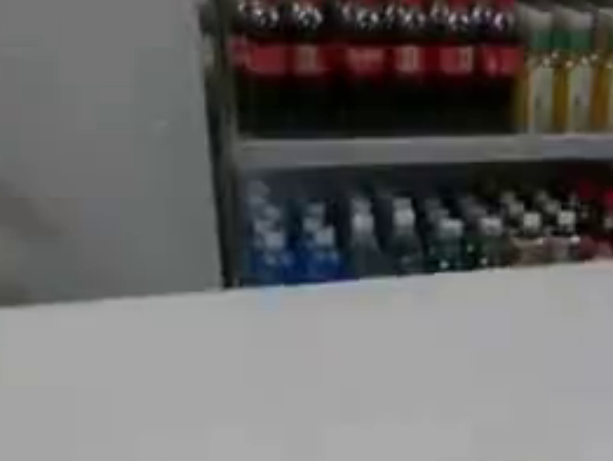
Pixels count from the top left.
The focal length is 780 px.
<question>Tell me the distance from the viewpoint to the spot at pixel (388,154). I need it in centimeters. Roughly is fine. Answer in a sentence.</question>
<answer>The distance between the lens and the spot at pixel (388,154) is 122cm.</answer>
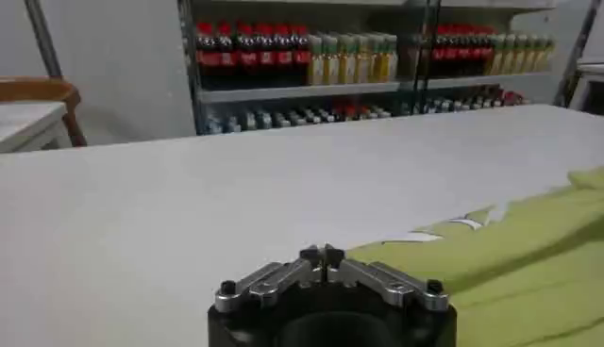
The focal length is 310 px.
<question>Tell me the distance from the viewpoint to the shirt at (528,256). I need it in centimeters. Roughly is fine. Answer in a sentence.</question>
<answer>The distance between the lens and the shirt at (528,256) is 27cm.</answer>
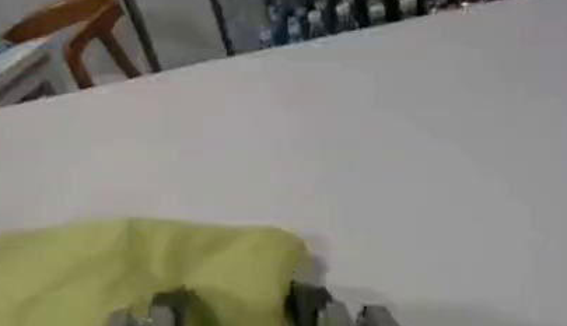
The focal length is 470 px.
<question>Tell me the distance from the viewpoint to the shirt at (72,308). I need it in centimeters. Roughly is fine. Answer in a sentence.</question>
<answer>The distance between the lens and the shirt at (72,308) is 25cm.</answer>
